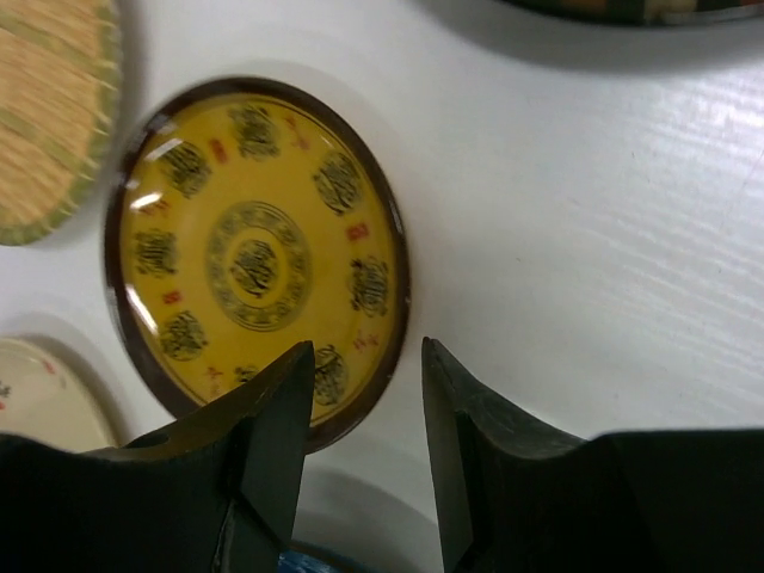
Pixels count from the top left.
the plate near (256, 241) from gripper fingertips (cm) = 7.9
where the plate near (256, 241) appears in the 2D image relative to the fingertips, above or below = above
